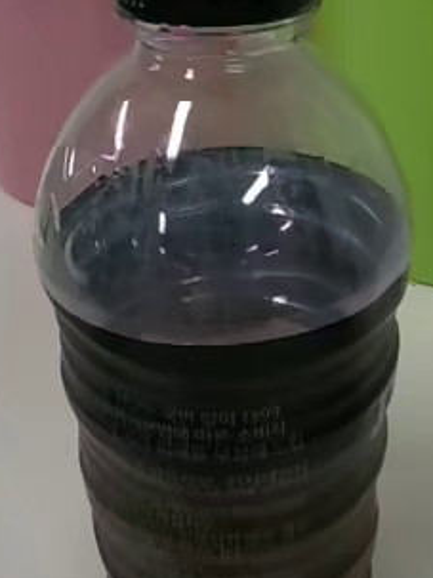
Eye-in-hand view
larger camera distance the bottle located at (226, 348) or the spot at (35, 464):
the spot at (35, 464)
the spot at (353, 226) depth from viewpoint:
0.118 metres
closer one (the spot at (407, 433), the spot at (243, 50)):
the spot at (243, 50)
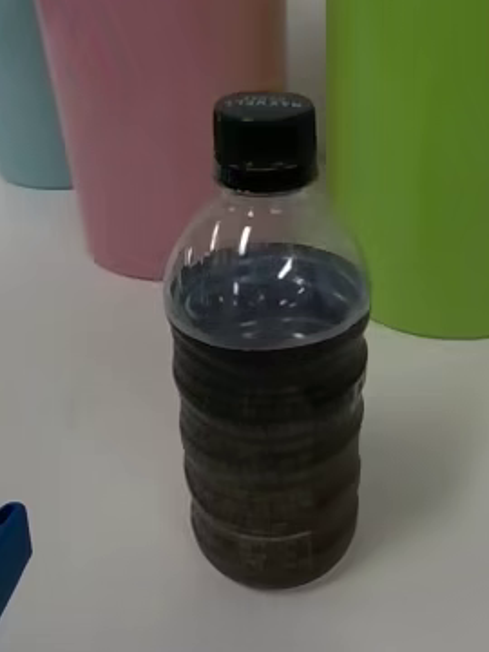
larger camera distance the spot at (221, 76) or the bottle located at (267, 357):
the spot at (221, 76)
the spot at (441, 196) depth from viewpoint:
0.368 metres
closer one (the spot at (122, 444), the spot at (268, 379)):
the spot at (268, 379)
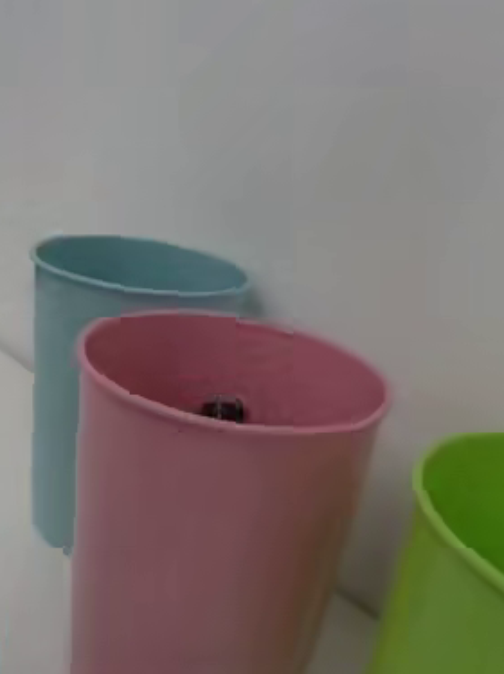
larger camera distance the spot at (146, 359) or the spot at (270, 628):
the spot at (146, 359)
the pink bin located at (202, 577) depth from viewpoint:
0.325 metres
closer one (the spot at (148, 397), the spot at (58, 500)):
the spot at (148, 397)
